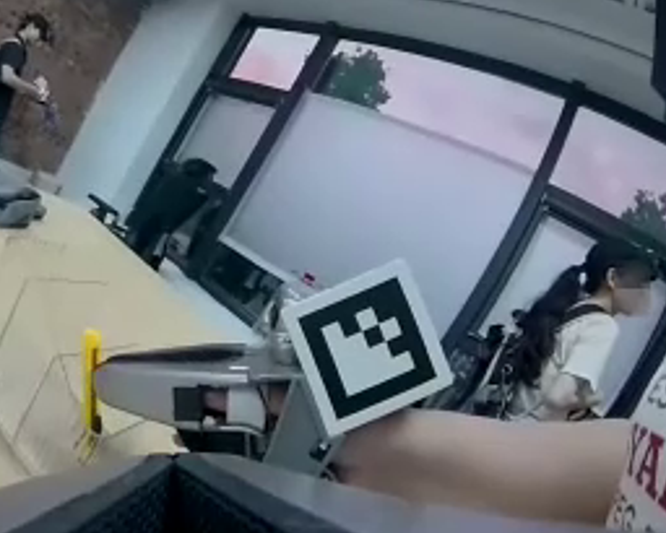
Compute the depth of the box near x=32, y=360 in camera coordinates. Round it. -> 19 cm
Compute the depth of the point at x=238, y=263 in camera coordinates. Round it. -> 286 cm
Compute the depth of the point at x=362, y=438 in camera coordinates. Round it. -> 20 cm
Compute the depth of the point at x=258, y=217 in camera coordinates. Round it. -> 285 cm
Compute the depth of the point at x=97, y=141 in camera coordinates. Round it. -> 318 cm
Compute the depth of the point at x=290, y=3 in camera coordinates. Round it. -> 284 cm
